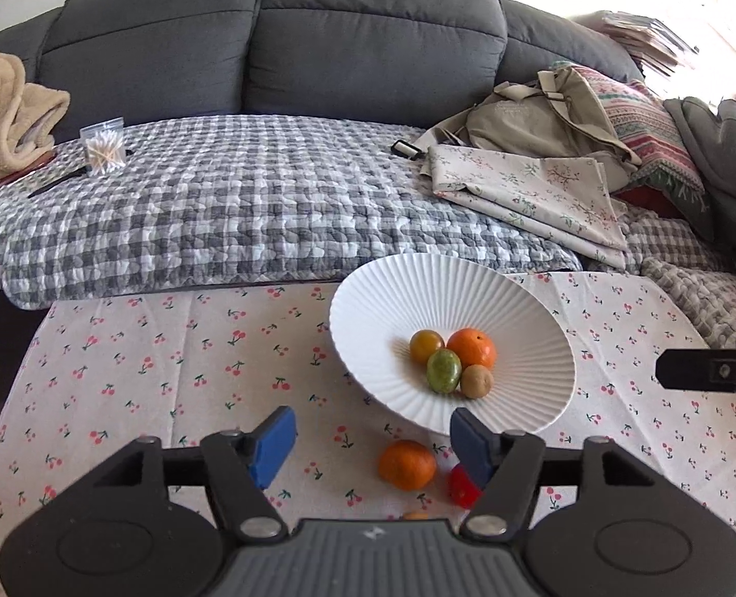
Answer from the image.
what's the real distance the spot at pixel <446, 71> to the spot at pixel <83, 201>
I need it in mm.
755 mm
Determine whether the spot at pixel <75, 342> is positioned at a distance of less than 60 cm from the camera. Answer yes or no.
yes
